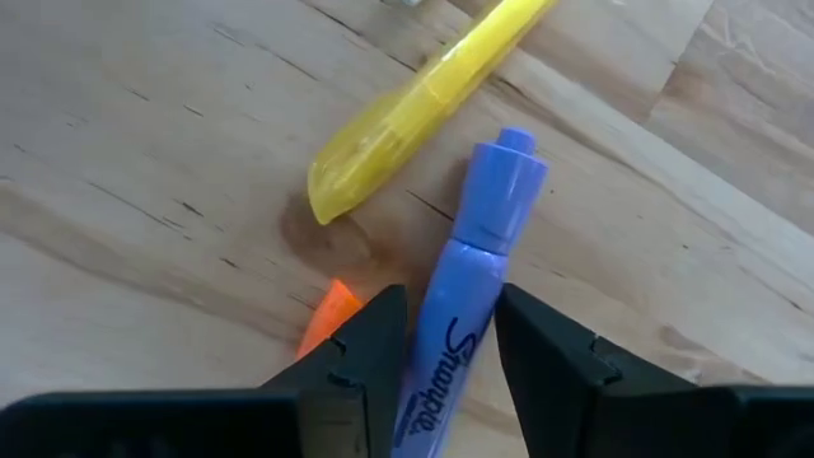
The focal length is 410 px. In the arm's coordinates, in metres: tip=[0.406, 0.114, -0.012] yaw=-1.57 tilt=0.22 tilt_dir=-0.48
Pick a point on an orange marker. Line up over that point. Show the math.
Orange marker: at (340, 304)
Where the gripper would land: (454, 300)
Gap right in the image ≈ -0.028 m
Gap up in the image ≈ 0.004 m
Image right, in the arm's axes = (cos(yaw), sin(yaw)) = (cos(-1.57), sin(-1.57)) = (0.001, -1.000)
Image up, in the arm's axes = (-sin(yaw), cos(yaw)) = (1.000, 0.001)
Move = gap right · image right + gap up · image up = -0.028 · (0.001, -1.000) + 0.004 · (1.000, 0.001) = (0.004, 0.028) m
New position = tip + move = (0.406, 0.114) + (0.004, 0.028) = (0.410, 0.142) m
Distance to move = √(0.004² + 0.028²) = 0.028 m
Lined up before moving (within 0.02 m)? 0.028 ≥ 0.02, so no
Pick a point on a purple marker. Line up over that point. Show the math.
Purple marker: at (506, 172)
Where the gripper would land: (454, 300)
Gap right in the image ≈ 0.007 m
Gap up in the image ≈ 0.034 m
Image right, in the arm's axes = (cos(yaw), sin(yaw)) = (cos(-1.57), sin(-1.57)) = (0.001, -1.000)
Image up, in the arm's axes = (-sin(yaw), cos(yaw)) = (1.000, 0.001)
Move = gap right · image right + gap up · image up = 0.007 · (0.001, -1.000) + 0.034 · (1.000, 0.001) = (0.034, -0.007) m
New position = tip + move = (0.406, 0.114) + (0.034, -0.007) = (0.440, 0.107) m
Distance to move = √(0.034² + (-0.007)²) = 0.035 m
Lined up before moving (within 0.02 m)? 0.035 ≥ 0.02, so no
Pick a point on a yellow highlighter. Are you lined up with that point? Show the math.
Yellow highlighter: at (377, 141)
Where the gripper would land: (454, 300)
Gap right in the image ≈ -0.020 m
Gap up in the image ≈ 0.040 m
Image right, in the arm's axes = (cos(yaw), sin(yaw)) = (cos(-1.57), sin(-1.57)) = (0.001, -1.000)
Image up, in the arm's axes = (-sin(yaw), cos(yaw)) = (1.000, 0.001)
Move = gap right · image right + gap up · image up = -0.020 · (0.001, -1.000) + 0.040 · (1.000, 0.001) = (0.040, 0.020) m
New position = tip + move = (0.406, 0.114) + (0.040, 0.020) = (0.446, 0.134) m
Distance to move = √(0.040² + 0.020²) = 0.045 m
Lined up (within 0.02 m)? 0.045 ≥ 0.02, so no
